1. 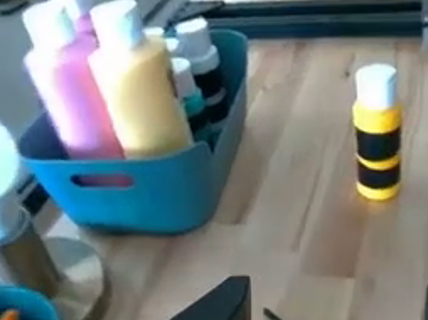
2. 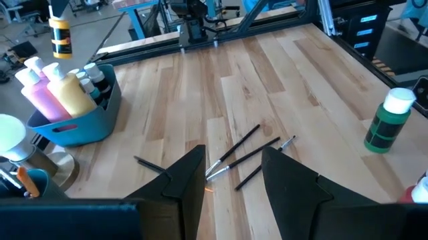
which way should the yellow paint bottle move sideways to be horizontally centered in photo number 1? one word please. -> left
